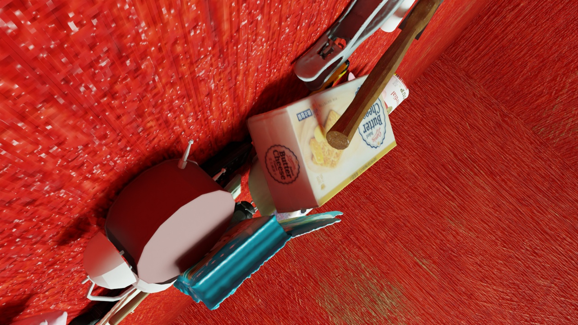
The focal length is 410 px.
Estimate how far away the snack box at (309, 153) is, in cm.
47.7
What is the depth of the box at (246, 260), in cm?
45.8
